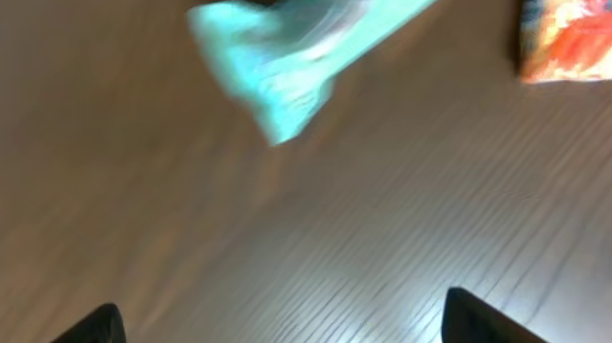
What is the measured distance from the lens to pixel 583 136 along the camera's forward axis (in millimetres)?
254

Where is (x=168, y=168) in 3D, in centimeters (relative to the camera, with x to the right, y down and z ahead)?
(-8.3, -0.2, 26.4)

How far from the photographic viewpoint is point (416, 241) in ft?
0.880

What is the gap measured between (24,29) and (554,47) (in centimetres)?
28.6

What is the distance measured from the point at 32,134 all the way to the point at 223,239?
13.4cm

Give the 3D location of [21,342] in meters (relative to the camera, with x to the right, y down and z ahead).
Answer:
(-0.194, 0.117, 0.290)

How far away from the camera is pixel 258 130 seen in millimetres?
258

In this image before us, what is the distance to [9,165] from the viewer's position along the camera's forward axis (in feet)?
0.875

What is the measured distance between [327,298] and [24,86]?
0.736ft

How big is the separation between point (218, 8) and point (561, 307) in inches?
10.02

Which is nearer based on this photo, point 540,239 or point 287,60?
point 287,60

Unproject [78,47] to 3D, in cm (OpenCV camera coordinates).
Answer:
(-13.3, -7.2, 25.2)

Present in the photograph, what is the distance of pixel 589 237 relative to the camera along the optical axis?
0.265 metres

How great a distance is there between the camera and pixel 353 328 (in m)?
0.280

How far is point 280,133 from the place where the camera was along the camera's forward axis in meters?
0.237

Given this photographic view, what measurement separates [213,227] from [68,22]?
0.482 ft

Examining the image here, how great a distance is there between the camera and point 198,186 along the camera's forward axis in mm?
266

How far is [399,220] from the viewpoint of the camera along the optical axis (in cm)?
26.6

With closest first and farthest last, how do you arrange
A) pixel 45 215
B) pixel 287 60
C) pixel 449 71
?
pixel 287 60
pixel 449 71
pixel 45 215

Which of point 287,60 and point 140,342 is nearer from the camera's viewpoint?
point 287,60

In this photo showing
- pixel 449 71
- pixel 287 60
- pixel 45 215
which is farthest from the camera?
pixel 45 215

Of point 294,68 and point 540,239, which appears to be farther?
point 540,239

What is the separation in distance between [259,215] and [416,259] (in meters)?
0.096
